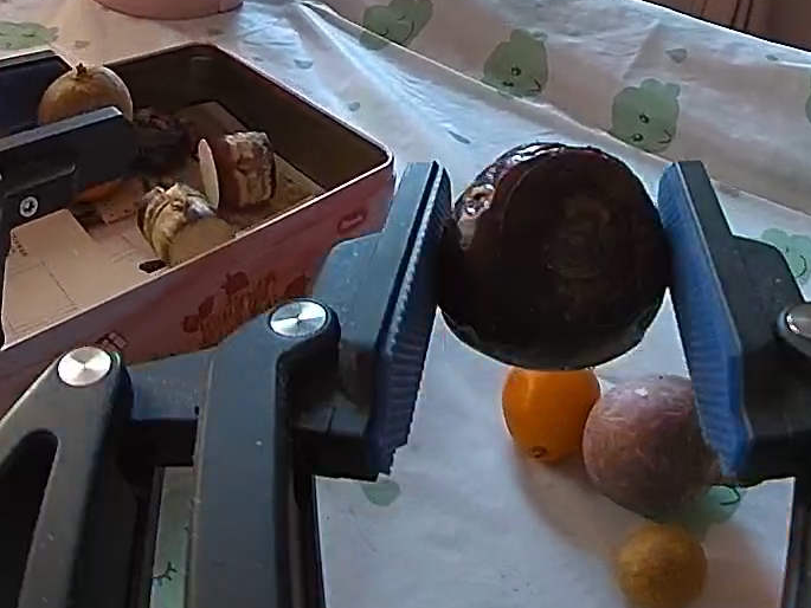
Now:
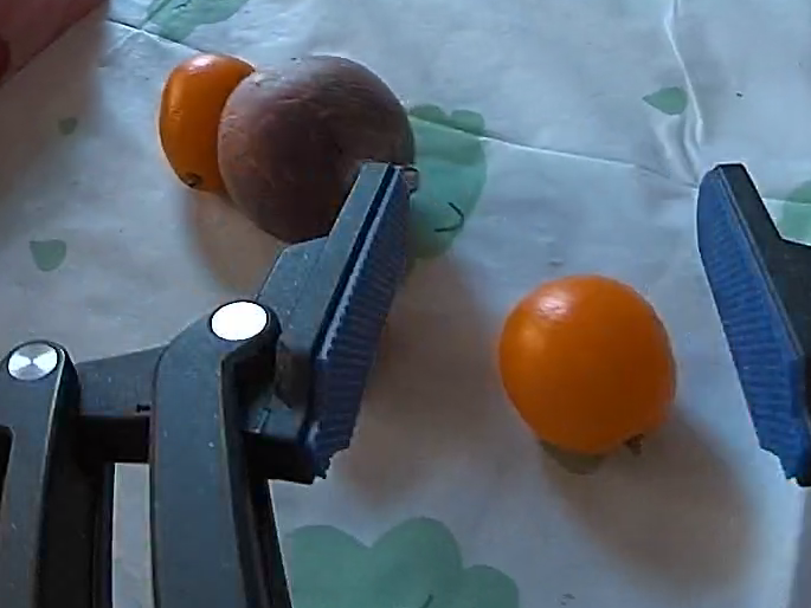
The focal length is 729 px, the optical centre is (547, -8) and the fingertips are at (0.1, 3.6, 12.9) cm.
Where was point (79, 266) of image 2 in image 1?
[416, 505]
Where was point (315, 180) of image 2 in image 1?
[683, 472]
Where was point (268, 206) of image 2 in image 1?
[639, 485]
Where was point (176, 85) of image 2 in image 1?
[529, 380]
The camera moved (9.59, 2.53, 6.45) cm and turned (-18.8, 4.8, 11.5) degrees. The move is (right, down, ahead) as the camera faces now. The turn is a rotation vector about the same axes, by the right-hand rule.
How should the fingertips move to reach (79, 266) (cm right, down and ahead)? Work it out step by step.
Match in image 1: (416, 505)
Lens distortion: too large to triangulate
Depth ≈ 15.7 cm
Right of the camera ≈ -12.7 cm
Down from the camera ≈ 7.4 cm
Offset = (right, down, depth) - fingertips = (-12.7, 7.4, 15.7) - (0.1, 3.6, 12.9) = (-12.8, 3.8, 2.8) cm
Between the fingers? no
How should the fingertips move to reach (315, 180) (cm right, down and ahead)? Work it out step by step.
Match in image 1: (683, 472)
Lens distortion: too large to triangulate
Depth ≈ 15.2 cm
Right of the camera ≈ -5.2 cm
Down from the camera ≈ 4.2 cm
Offset = (right, down, depth) - fingertips = (-5.2, 4.2, 15.2) - (0.1, 3.6, 12.9) = (-5.3, 0.6, 2.3) cm
Between the fingers? no
